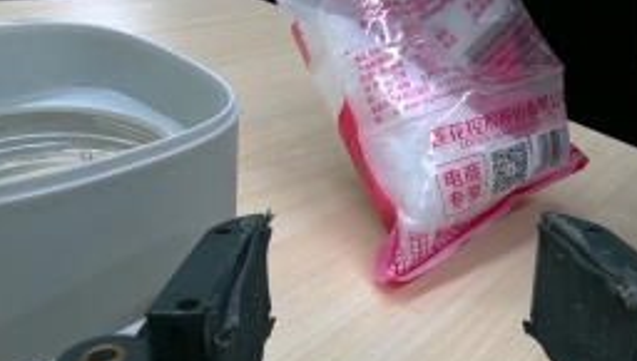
Q: Give the depth of pixel (324, 53) relative to the camera. I need it in meters.
A: 0.263 meters.
Q: Distance of pixel (576, 290) from the lens, in meters?
A: 0.082 meters.
Q: Pixel (635, 344) is how far from the camera, in meters?
A: 0.067 meters.
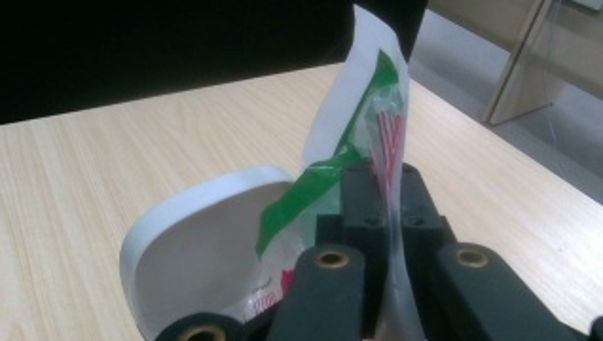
Q: Give the depth of pixel (126, 76) relative to the camera. I need it in meters.
A: 0.745 meters.
Q: Distance of pixel (499, 131) from the lens, in meters?
A: 1.818 meters.
Q: Pixel (201, 46) is how far from the camera, in meters?
A: 0.791 meters.
